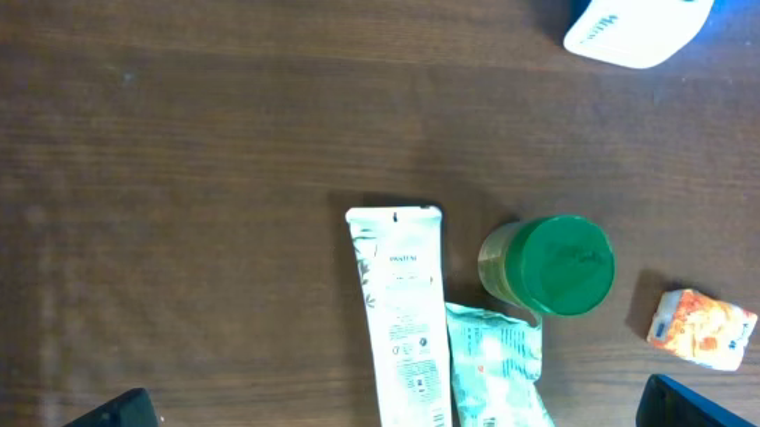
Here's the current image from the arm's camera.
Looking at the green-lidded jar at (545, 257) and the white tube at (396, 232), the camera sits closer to the green-lidded jar.
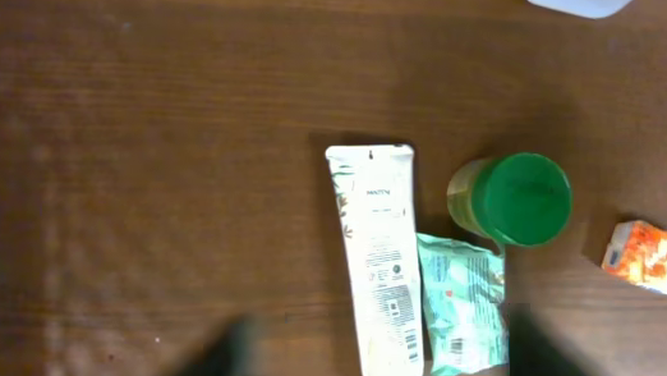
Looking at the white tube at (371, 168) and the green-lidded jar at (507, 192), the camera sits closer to the green-lidded jar.
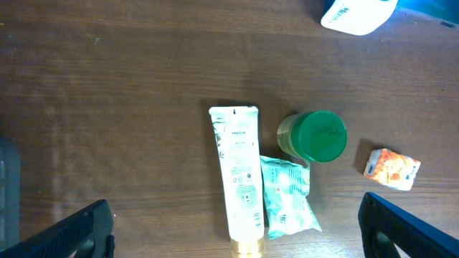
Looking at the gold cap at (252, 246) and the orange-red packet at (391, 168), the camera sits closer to the gold cap.
